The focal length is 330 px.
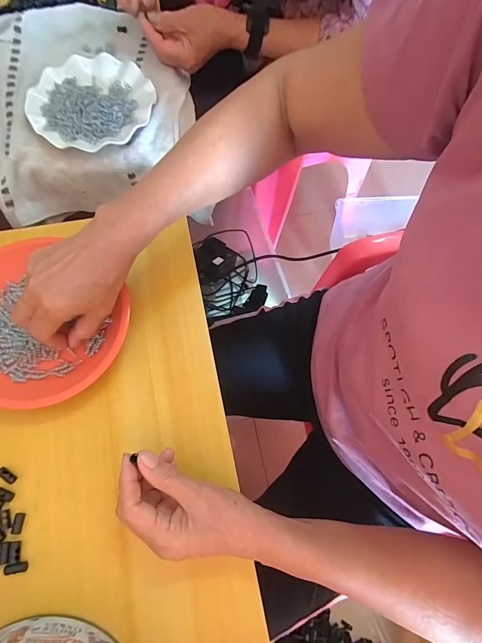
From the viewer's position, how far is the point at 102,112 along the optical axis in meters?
0.51

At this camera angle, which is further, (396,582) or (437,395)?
(396,582)

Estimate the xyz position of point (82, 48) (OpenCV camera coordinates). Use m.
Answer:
(-0.268, -0.451, 0.598)

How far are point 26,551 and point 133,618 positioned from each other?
11.9cm

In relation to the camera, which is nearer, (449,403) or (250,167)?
(449,403)

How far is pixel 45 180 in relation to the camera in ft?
1.67

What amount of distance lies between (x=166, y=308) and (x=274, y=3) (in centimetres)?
52.9

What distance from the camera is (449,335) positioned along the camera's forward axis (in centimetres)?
20.9

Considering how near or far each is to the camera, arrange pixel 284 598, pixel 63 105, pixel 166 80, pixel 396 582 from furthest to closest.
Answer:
1. pixel 166 80
2. pixel 63 105
3. pixel 284 598
4. pixel 396 582

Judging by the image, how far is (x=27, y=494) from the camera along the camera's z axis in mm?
305

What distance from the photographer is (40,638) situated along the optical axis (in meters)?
0.23

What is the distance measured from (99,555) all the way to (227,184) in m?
0.38

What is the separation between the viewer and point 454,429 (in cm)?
20.7

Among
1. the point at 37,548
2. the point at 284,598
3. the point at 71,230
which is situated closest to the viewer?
the point at 37,548

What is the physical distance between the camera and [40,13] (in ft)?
1.93

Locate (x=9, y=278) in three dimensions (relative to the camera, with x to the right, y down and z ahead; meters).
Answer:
(-0.274, -0.048, 0.386)

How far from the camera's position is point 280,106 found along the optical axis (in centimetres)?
31.8

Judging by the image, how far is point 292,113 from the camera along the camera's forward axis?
31.8 centimetres

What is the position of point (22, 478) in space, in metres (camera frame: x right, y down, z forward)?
(-0.221, 0.159, 0.311)

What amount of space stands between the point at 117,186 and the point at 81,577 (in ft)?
1.70

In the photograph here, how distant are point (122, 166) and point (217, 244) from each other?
0.26 m

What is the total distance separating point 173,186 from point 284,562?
0.35 m

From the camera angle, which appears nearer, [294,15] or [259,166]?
[259,166]
